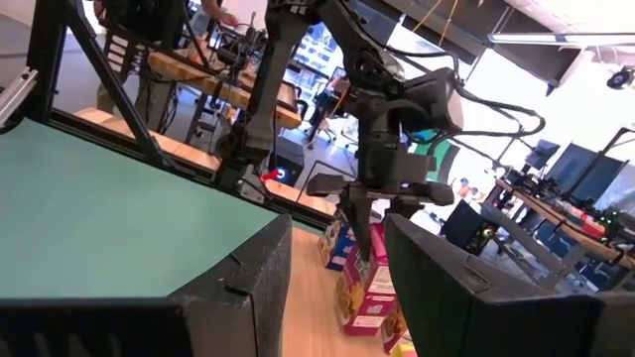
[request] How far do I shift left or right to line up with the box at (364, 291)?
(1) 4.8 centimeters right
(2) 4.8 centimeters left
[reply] 1
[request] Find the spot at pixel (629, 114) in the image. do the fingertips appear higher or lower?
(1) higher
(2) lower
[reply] 2
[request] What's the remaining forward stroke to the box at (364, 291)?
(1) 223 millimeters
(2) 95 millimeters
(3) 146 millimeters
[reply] 1
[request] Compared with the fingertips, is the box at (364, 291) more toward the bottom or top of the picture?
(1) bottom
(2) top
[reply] 1
